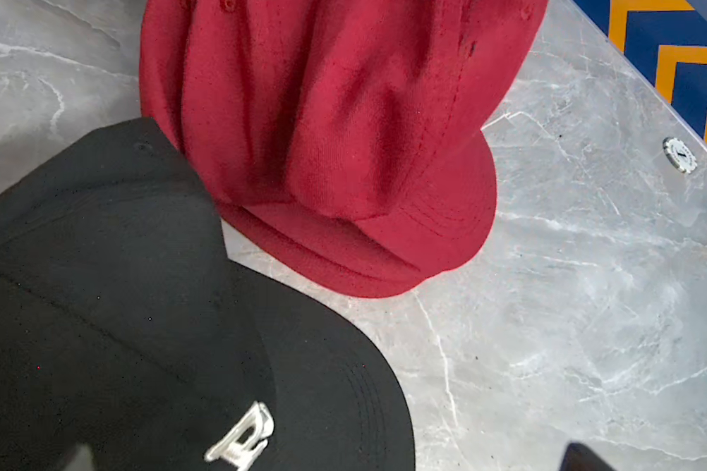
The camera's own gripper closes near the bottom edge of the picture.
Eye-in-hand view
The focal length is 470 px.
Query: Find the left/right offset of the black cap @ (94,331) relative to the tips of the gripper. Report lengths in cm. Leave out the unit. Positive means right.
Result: -7.1
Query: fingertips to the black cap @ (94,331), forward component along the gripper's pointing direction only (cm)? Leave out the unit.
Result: 4.9
